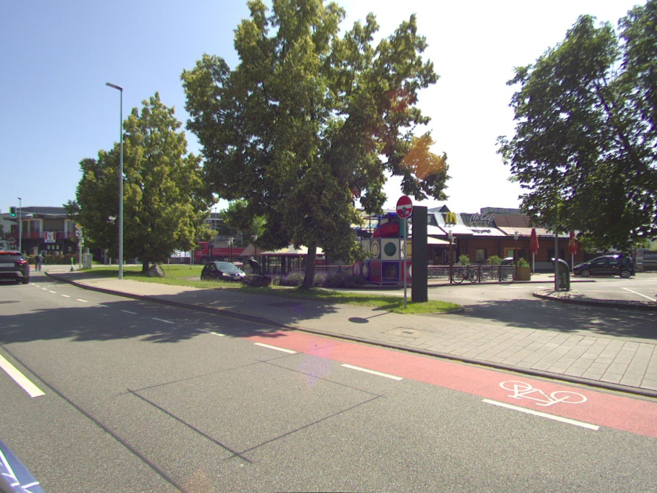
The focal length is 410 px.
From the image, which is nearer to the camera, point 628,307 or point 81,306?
point 81,306

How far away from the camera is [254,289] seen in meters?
15.9

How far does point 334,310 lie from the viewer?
33.6 feet

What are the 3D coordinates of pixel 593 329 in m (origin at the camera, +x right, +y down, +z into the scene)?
(5.24, 1.60, 8.21)

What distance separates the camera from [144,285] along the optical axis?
60.0 ft

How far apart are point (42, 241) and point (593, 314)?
7190 centimetres

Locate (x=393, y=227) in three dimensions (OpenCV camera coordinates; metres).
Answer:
(3.57, -1.02, 22.65)

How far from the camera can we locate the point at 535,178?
15.6 meters

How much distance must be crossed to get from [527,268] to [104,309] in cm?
2348

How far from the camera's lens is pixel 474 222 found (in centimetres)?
3652

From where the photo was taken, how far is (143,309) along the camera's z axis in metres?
11.4

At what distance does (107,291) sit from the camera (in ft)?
52.9

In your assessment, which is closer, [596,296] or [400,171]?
[400,171]

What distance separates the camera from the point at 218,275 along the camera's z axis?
24.4 metres

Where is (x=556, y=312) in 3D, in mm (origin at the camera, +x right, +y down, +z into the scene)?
(6301, 1780, 11441)

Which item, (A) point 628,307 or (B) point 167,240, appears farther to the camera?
(B) point 167,240

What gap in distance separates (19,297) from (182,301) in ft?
22.8

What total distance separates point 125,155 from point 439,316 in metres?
24.7

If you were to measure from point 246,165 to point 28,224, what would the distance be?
220ft

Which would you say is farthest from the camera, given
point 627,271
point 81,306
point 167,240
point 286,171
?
point 627,271

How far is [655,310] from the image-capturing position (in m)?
13.3

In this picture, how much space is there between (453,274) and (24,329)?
20186mm

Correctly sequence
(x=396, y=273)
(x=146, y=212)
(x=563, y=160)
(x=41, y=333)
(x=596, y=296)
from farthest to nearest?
(x=146, y=212) → (x=396, y=273) → (x=596, y=296) → (x=563, y=160) → (x=41, y=333)
